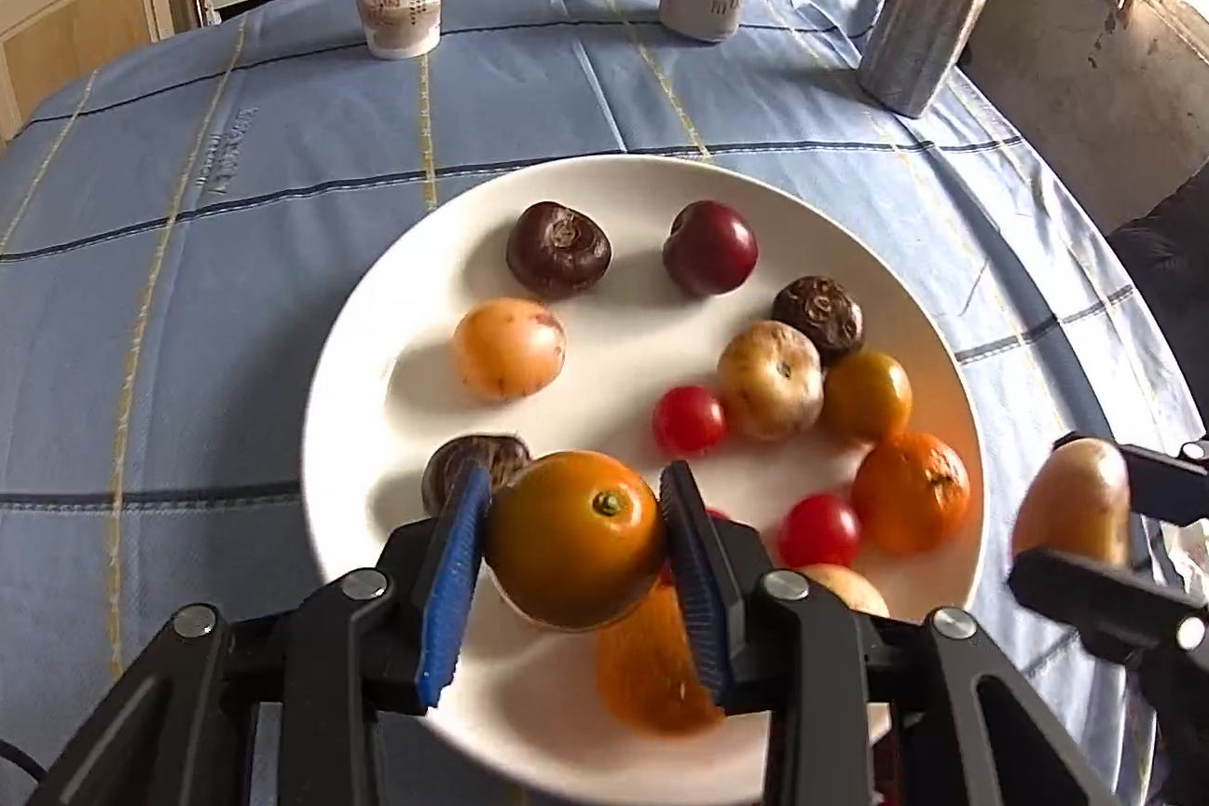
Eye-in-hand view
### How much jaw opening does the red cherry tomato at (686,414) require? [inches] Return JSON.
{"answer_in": 1.0}

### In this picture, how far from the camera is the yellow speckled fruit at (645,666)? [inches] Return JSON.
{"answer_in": 5.2}

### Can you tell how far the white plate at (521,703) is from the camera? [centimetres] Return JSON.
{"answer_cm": 15.0}

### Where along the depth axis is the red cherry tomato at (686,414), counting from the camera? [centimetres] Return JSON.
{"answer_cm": 19.3}

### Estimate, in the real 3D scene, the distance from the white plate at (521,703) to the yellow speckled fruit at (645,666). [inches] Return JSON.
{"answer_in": 1.9}

